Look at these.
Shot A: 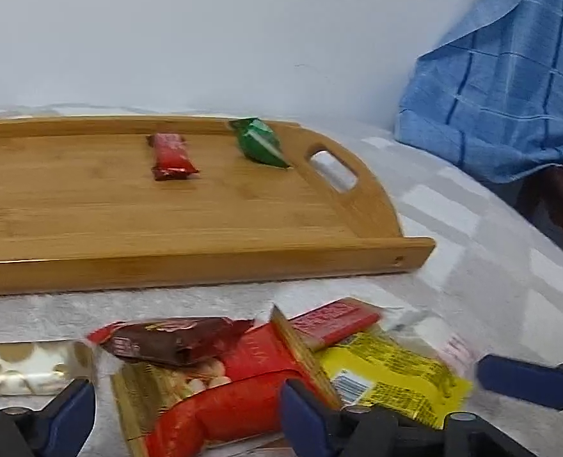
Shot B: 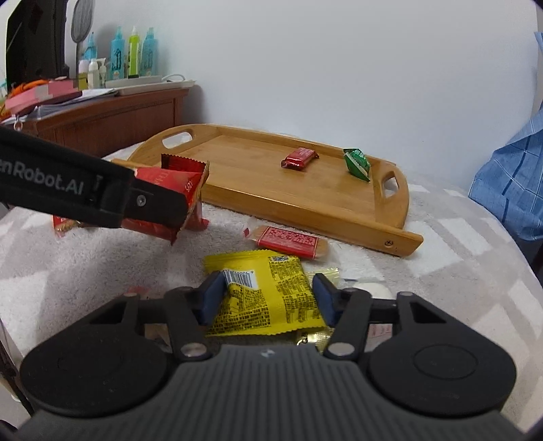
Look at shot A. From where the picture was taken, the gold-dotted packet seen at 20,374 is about 0.18 m away.
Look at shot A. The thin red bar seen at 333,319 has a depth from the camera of 0.26 m.
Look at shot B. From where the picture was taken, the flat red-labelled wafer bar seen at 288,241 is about 0.21 m away.
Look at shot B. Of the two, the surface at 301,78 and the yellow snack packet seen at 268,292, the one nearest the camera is the yellow snack packet seen at 268,292.
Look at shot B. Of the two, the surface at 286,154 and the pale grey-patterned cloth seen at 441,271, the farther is the surface at 286,154.
